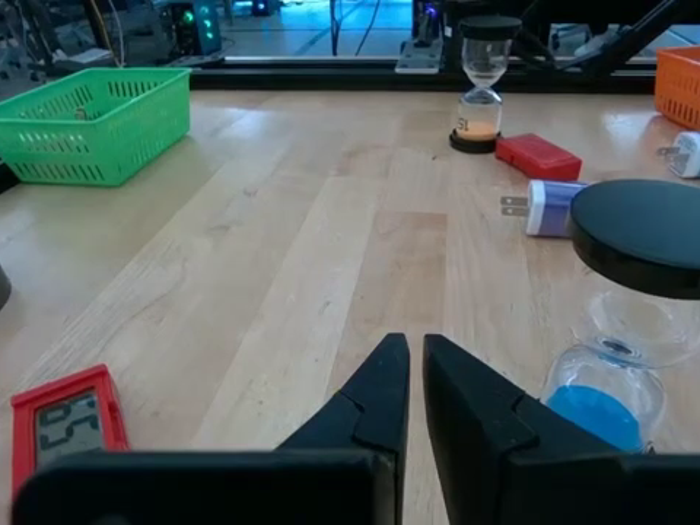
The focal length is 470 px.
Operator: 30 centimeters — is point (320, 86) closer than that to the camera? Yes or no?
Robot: No
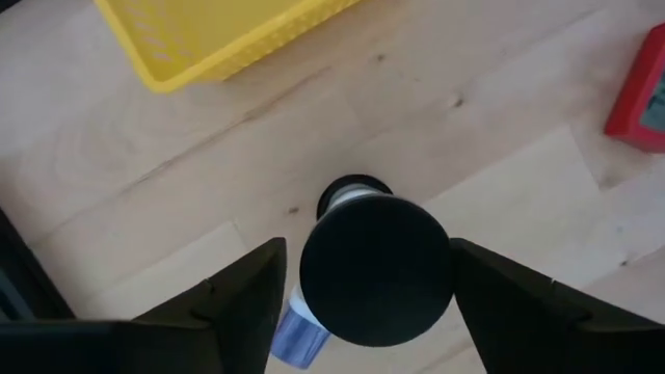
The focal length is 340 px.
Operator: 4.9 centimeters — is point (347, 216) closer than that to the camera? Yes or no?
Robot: No
